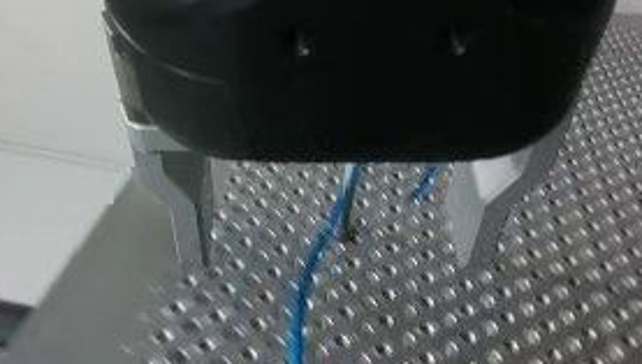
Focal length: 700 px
[request] What is the depth value of the table at column 617, row 290? [cm] Answer in a sentence.
[reply] Seen from the camera, the table at column 617, row 290 lies at a depth of 39.3 cm.
[request] What is the depth value of pixel column 564, row 260? [cm] Answer in a sentence.
[reply] Seen from the camera, pixel column 564, row 260 lies at a depth of 41.0 cm.
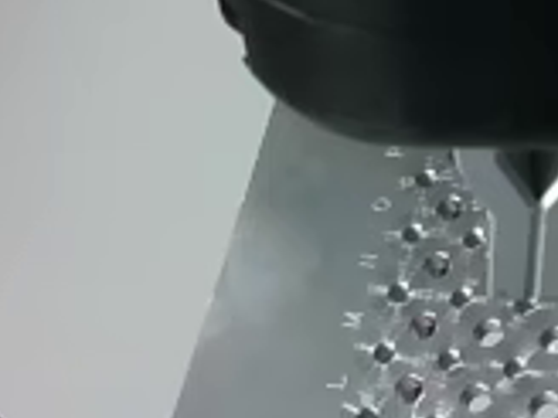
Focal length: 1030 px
[request] What is the depth value of pixel column 185, row 273? [cm] Answer in a sentence.
[reply] Seen from the camera, pixel column 185, row 273 lies at a depth of 34.8 cm.
[request] What is the depth value of pixel column 457, row 378? [cm] Answer in a sentence.
[reply] Seen from the camera, pixel column 457, row 378 lies at a depth of 29.2 cm.
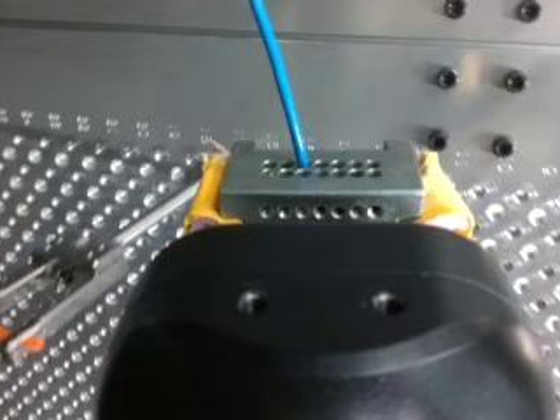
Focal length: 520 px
[request] What is the depth value of the grey connector at column 319, row 175? [cm] Answer in a sentence.
[reply] Seen from the camera, the grey connector at column 319, row 175 lies at a depth of 11.8 cm.
[request] What is the depth value of pixel column 203, row 212? [cm] Answer in a sentence.
[reply] Seen from the camera, pixel column 203, row 212 lies at a depth of 11.5 cm.
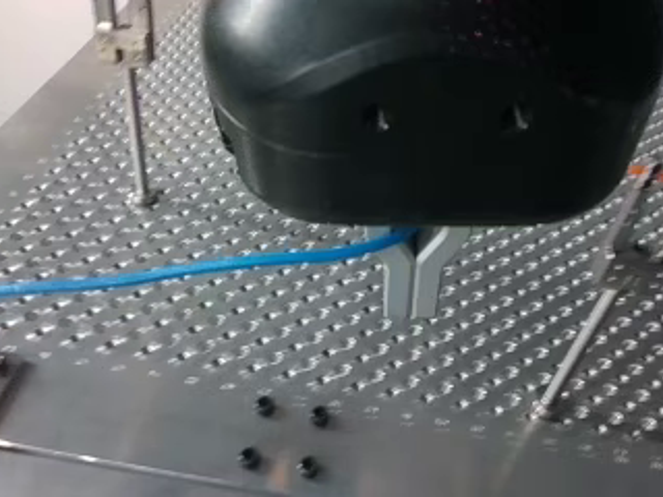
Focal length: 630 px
[request] What is the depth value of pixel column 552, row 261? [cm] Answer in a sentence.
[reply] Seen from the camera, pixel column 552, row 261 lies at a depth of 45.2 cm.
[request] What is the depth value of pixel column 27, row 203? [cm] Answer in a sentence.
[reply] Seen from the camera, pixel column 27, row 203 lies at a depth of 44.2 cm.
